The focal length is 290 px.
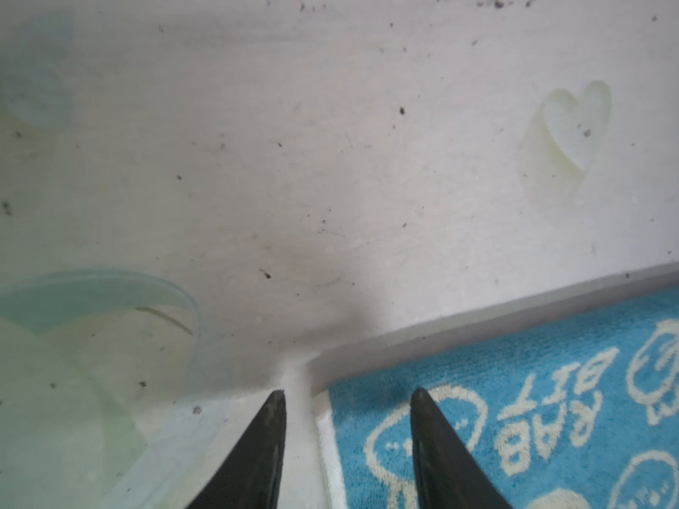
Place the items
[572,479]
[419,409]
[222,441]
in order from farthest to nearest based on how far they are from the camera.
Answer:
1. [572,479]
2. [222,441]
3. [419,409]

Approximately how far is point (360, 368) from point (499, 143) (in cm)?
9.8

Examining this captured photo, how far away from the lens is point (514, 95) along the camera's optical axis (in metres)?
0.105

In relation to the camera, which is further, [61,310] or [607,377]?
[607,377]

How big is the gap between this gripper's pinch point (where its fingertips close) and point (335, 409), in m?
0.016

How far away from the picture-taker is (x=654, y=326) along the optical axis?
12.5 cm

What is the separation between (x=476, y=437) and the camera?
0.121m

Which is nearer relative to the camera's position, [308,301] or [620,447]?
[308,301]

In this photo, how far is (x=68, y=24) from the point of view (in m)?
0.080

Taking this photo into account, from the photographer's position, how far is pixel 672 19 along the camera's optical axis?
0.112m

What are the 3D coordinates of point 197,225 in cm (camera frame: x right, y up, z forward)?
(-4.6, 0.9, 9.4)

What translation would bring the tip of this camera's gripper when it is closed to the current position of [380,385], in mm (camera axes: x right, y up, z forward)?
(13, 1, 15)

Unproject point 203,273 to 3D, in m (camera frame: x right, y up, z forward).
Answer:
(-0.045, -0.006, 0.097)

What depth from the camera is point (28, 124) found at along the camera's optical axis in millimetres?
82

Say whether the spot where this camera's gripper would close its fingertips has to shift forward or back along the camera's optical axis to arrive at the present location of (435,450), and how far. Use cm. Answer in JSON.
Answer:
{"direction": "back", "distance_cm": 2.4}

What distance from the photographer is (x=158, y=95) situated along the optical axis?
0.086 m

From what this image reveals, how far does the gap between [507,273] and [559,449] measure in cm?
8.2

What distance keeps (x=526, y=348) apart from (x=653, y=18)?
0.138 m

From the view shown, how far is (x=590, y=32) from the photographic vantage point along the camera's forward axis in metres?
0.107

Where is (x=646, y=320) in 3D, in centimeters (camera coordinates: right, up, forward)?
(13.9, -2.8, 12.5)

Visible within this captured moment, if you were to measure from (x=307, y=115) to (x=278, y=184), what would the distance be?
2.3 cm

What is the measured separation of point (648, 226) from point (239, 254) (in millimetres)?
179

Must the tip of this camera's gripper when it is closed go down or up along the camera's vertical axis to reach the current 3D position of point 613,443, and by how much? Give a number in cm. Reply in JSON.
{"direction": "down", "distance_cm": 3.6}

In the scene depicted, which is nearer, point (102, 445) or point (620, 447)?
point (102, 445)

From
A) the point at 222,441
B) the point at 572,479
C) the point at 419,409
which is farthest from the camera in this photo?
the point at 572,479

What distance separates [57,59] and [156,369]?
0.090 metres

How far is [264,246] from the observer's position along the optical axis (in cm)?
9.9
